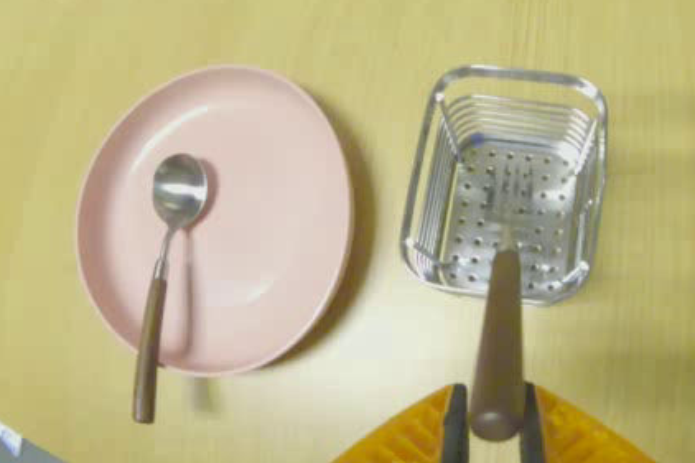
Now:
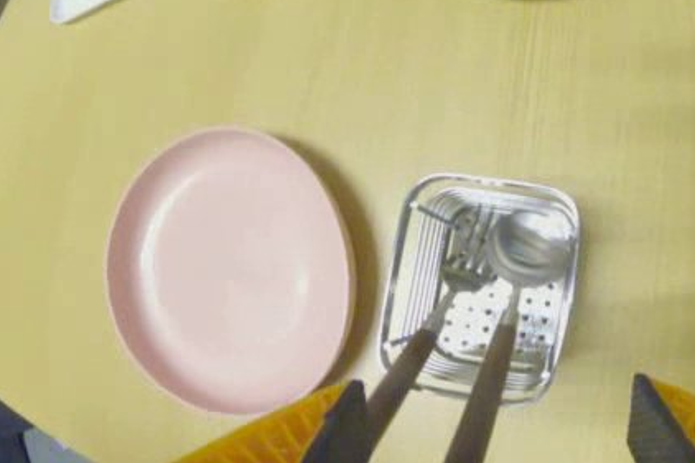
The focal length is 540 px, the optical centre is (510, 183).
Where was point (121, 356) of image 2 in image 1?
[86, 322]
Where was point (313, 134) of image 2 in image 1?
[311, 83]
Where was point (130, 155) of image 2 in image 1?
[114, 110]
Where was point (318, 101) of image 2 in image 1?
[316, 51]
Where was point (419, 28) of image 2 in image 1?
out of view
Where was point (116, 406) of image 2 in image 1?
[77, 379]
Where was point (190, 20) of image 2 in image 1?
out of view
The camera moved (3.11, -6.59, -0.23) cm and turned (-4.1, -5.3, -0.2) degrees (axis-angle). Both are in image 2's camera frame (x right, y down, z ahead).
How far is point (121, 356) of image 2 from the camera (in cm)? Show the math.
Same point in image 1: (86, 322)
Lens distortion: too large to triangulate
Depth by eye ~ 32.9 cm
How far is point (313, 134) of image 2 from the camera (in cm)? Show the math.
Same point in image 1: (311, 83)
Lens distortion: too large to triangulate
Depth by eye ~ 35.0 cm
